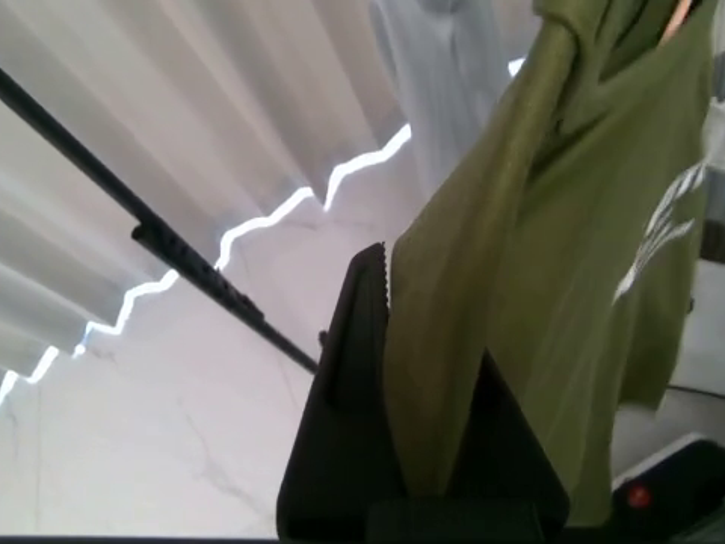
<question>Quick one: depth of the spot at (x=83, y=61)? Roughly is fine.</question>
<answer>Roughly 105 cm.</answer>
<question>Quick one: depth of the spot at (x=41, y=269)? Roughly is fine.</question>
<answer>Roughly 135 cm.</answer>
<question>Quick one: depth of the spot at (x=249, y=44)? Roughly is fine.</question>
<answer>Roughly 117 cm.</answer>
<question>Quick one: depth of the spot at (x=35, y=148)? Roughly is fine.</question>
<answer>Roughly 113 cm.</answer>
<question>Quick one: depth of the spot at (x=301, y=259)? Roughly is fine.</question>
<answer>Roughly 146 cm.</answer>
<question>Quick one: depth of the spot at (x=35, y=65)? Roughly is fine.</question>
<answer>Roughly 101 cm.</answer>
